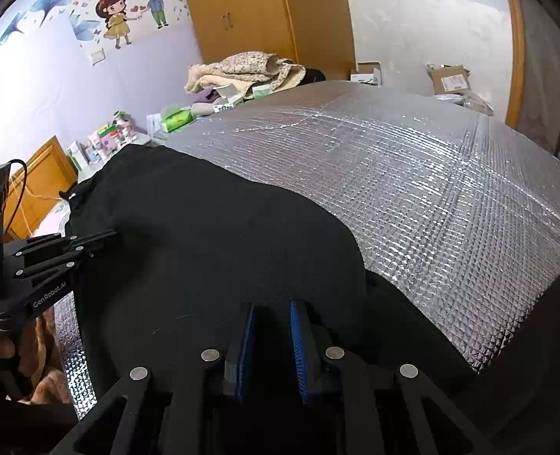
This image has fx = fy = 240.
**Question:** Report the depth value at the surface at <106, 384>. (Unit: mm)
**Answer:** The camera is 95 millimetres from the surface at <106, 384>.

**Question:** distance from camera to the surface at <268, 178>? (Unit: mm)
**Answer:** Roughly 225 millimetres from the viewpoint.

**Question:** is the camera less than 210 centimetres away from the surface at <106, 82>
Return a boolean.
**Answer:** true

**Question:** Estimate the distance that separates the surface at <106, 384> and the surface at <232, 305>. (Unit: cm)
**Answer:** Approximately 10.3 centimetres.

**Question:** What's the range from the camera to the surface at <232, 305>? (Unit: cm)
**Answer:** 12.7 centimetres from the camera.

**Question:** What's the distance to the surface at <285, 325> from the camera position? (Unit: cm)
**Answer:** Roughly 11.2 centimetres.

